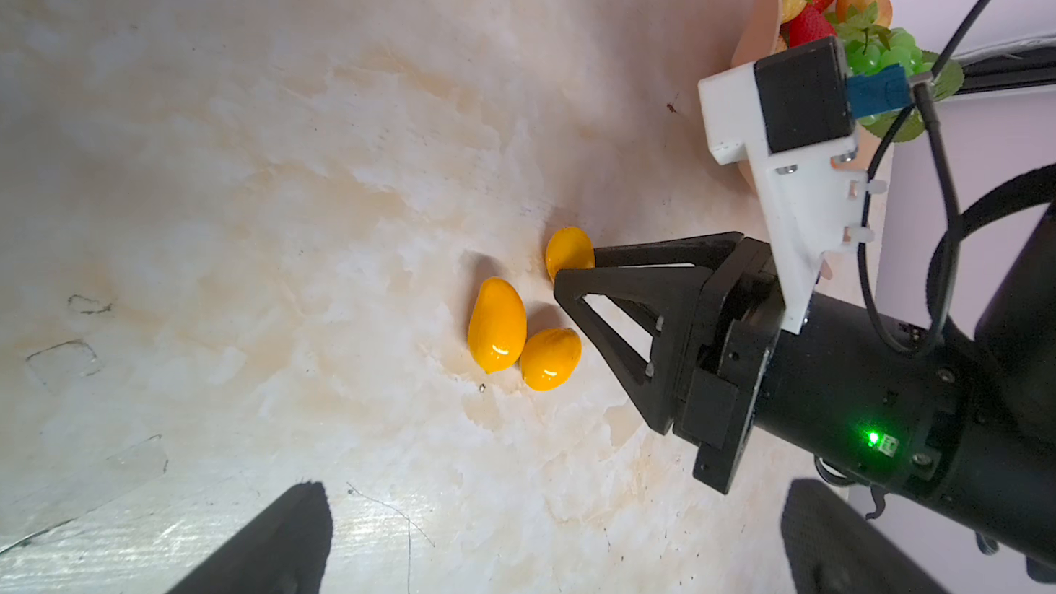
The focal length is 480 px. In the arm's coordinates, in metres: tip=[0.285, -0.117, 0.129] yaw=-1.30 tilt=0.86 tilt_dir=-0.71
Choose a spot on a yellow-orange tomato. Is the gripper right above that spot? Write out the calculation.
Yellow-orange tomato: pixel (552, 354)
Spot straight below the gripper: (332, 377)
Offset right in the image: about 0.093 m
Offset up in the image: about -0.006 m, after correcting for the viewing angle (in raw pixels, the point is above the landing spot)
Image right, in the arm's axes = (cos(yaw), sin(yaw)) = (cos(-1.30), sin(-1.30)) = (0.267, -0.964)
Image up, in the arm's axes = (-sin(yaw), cos(yaw)) = (0.964, 0.267)
Move = offset right * image right + offset up * image up = 0.093 * (0.267, -0.964) + (-0.006) * (0.964, 0.267) = (0.019, -0.091) m
New position = tip + move = (0.285, -0.117) + (0.019, -0.091) = (0.304, -0.208) m
Length of the move = sqrt(0.019^2 + (-0.091)^2) = 0.093 m
Lined up (within 0.02 m)? 0.093 >= 0.02, so no
